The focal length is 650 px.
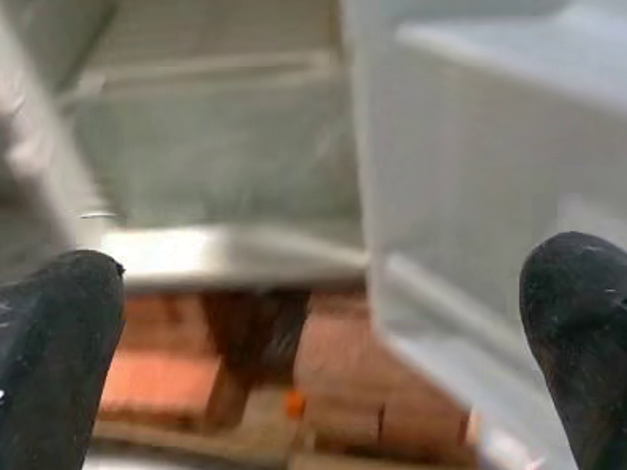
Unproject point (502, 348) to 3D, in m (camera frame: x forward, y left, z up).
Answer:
(0.526, -0.152, -0.092)

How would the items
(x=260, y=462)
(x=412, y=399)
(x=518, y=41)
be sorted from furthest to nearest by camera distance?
1. (x=260, y=462)
2. (x=412, y=399)
3. (x=518, y=41)

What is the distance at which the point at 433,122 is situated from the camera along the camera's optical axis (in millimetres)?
467

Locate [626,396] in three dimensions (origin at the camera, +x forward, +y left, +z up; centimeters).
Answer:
(7.1, -3.4, -1.7)

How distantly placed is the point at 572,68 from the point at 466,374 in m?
0.30

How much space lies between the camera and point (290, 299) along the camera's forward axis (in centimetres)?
97.8

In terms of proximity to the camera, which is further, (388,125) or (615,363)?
(388,125)

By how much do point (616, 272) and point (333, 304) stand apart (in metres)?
0.70

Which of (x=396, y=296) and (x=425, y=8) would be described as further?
(x=396, y=296)

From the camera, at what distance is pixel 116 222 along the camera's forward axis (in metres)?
0.82

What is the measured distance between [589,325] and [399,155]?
1.374 ft

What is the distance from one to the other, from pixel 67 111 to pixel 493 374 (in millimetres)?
527

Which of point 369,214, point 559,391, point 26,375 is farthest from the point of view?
point 369,214

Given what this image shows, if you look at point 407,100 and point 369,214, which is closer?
point 407,100

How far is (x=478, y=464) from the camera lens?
0.79 meters

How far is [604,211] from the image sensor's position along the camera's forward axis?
0.43 m

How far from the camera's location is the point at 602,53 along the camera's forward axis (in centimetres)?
35.3

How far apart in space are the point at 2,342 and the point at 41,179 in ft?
2.26

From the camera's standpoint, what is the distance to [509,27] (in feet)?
1.29

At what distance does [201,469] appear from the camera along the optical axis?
0.85m

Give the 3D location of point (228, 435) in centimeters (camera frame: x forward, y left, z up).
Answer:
(85.4, 11.4, -26.9)

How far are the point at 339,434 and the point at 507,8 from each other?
0.55 metres

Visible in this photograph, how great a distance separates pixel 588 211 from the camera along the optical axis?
44.2cm
